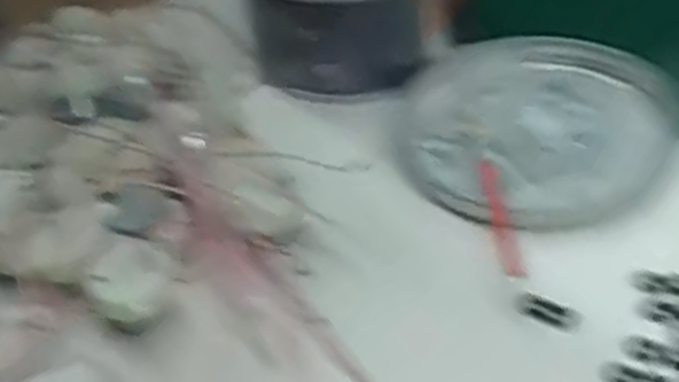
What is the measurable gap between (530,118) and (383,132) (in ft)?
0.23

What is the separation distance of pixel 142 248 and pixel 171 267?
1.5 centimetres

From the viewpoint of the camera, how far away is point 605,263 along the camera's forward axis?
13.38 inches

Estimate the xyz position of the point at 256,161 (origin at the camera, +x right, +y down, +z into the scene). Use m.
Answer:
(-0.035, -0.013, 0.358)

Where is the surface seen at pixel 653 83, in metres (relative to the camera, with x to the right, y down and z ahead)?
(0.152, -0.052, 0.411)

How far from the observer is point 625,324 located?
1.042 feet

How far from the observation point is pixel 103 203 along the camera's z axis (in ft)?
1.18

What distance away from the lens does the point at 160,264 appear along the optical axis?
34.1 cm

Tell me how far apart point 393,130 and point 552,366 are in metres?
0.15

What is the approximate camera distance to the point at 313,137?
1.380 feet

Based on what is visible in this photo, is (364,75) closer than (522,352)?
No

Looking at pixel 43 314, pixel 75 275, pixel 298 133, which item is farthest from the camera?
pixel 298 133

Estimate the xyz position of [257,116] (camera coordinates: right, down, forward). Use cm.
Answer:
(-4.2, -3.8, 42.7)

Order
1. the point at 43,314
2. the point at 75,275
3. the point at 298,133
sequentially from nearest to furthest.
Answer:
the point at 43,314 < the point at 75,275 < the point at 298,133

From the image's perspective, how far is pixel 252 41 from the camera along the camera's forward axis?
44.2 cm

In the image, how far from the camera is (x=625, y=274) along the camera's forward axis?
33.5 centimetres

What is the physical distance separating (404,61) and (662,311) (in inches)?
7.14

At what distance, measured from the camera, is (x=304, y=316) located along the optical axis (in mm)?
323

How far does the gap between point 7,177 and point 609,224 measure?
265 mm

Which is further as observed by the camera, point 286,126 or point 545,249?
point 286,126

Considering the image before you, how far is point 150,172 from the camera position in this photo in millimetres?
377

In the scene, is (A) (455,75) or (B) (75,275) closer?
(B) (75,275)

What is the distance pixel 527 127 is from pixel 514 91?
0.03 m
